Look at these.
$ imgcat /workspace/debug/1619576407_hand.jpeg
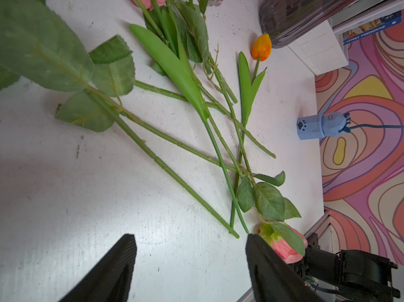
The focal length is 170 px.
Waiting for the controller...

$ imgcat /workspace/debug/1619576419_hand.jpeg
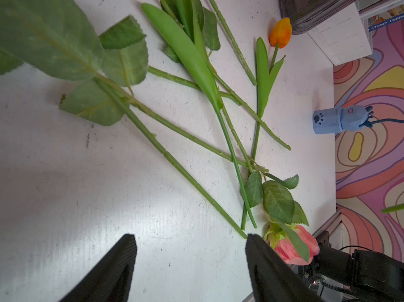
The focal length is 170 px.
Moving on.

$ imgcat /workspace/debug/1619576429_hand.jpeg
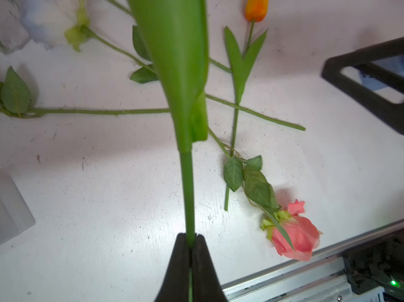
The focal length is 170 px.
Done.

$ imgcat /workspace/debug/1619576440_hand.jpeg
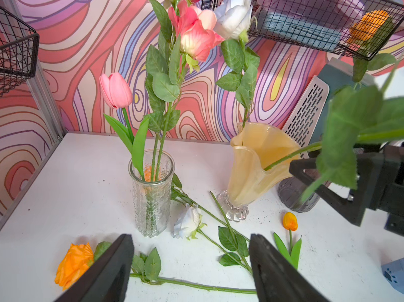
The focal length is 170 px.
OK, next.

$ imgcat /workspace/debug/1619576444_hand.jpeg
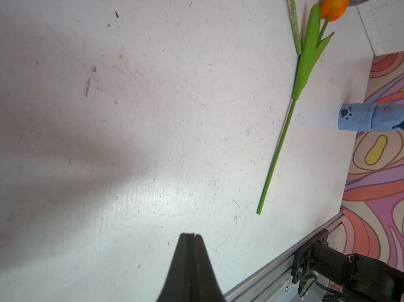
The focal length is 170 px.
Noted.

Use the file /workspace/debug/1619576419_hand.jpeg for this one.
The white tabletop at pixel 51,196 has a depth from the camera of 10.5 centimetres.
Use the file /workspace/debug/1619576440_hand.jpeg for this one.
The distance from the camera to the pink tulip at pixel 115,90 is 20.4 centimetres.
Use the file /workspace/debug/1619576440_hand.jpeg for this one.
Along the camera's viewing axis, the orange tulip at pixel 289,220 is 47.0 centimetres out.
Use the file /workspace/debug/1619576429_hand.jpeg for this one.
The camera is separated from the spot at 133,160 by 24.0 centimetres.
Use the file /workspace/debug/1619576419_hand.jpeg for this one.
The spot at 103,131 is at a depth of 12.6 centimetres.
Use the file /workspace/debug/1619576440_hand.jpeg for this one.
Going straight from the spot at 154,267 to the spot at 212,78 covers 51.0 centimetres.
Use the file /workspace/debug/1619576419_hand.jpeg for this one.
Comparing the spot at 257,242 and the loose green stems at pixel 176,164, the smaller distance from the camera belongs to the spot at 257,242.
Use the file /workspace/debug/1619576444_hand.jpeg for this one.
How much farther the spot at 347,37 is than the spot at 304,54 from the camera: 12.6 centimetres.
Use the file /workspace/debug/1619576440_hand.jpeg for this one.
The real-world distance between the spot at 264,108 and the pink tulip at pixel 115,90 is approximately 57.2 centimetres.
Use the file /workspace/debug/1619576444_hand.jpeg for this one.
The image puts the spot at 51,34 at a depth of 8.0 centimetres.
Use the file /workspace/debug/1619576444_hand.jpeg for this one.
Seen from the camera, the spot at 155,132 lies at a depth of 12.6 centimetres.
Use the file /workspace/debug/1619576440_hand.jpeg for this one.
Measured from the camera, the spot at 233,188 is 41.2 centimetres away.
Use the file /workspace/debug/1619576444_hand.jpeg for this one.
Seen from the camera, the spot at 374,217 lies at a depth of 58.3 centimetres.
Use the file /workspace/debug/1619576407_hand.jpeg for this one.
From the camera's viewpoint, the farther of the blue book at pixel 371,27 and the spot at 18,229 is the blue book at pixel 371,27.
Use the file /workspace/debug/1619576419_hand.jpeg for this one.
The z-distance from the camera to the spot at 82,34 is 8.5 centimetres.
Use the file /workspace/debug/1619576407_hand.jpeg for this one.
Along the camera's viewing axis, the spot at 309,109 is 57.0 centimetres out.
